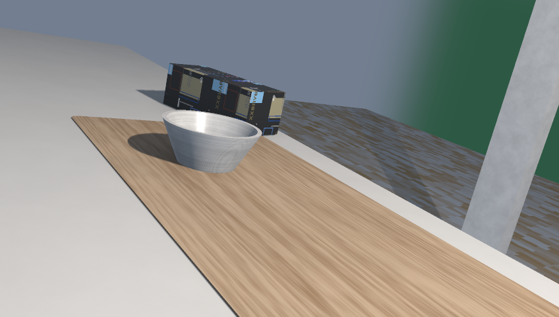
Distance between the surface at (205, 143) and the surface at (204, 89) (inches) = 10.1
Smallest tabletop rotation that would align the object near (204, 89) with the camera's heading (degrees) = 54
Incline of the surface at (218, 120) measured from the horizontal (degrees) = 65
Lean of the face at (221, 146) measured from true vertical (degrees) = 26
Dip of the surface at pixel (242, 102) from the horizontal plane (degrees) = 90
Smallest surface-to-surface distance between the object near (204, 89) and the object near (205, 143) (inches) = 4.0
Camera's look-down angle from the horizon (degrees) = 15
